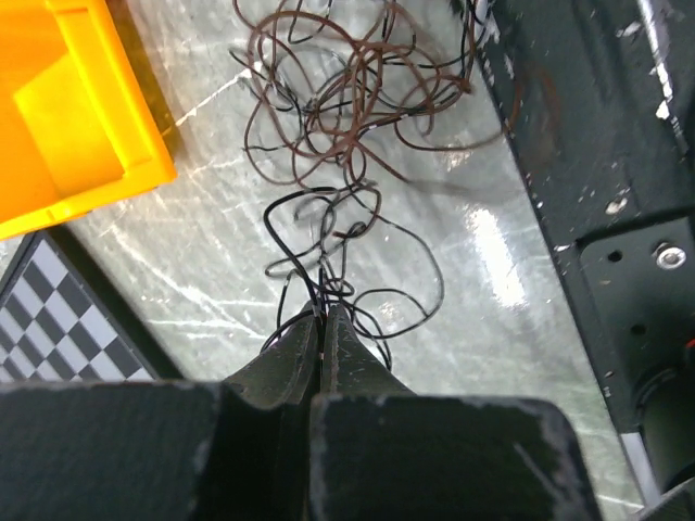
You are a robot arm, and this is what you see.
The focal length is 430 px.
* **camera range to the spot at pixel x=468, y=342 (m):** 0.259
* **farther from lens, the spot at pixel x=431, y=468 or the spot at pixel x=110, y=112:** spot at pixel x=110, y=112
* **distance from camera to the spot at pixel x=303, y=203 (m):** 0.270
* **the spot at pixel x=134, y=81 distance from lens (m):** 0.257
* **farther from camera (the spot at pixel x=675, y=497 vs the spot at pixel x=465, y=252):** spot at pixel x=465, y=252
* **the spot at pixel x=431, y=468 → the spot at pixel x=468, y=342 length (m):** 0.241
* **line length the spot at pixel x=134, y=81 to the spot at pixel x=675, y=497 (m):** 0.325
